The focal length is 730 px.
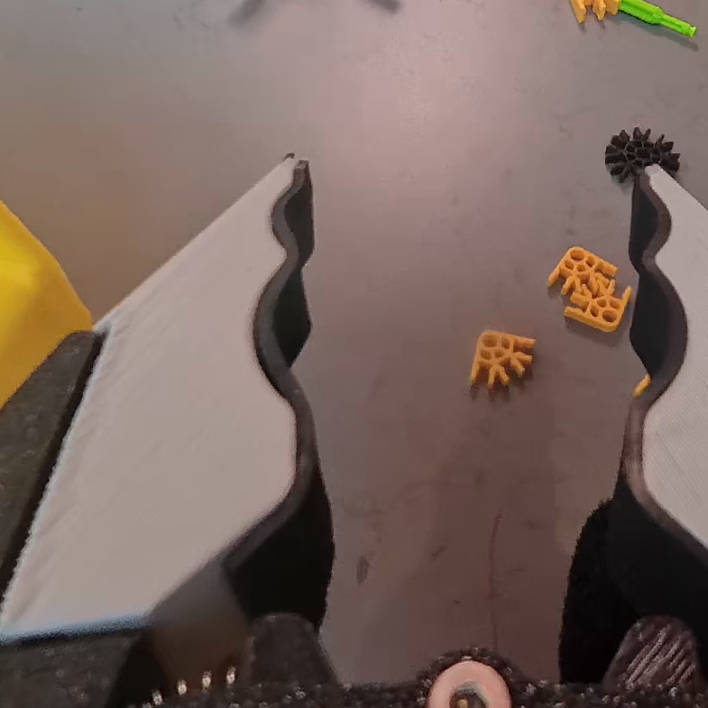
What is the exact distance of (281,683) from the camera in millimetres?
63

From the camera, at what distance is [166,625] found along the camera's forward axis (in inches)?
2.73

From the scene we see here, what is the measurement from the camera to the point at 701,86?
220mm

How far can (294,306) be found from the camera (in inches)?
4.22

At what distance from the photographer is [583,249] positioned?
0.651 ft

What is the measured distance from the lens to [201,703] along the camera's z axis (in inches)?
2.34

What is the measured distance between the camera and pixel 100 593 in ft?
0.24

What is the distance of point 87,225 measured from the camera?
21.7 cm

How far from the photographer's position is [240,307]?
0.330ft
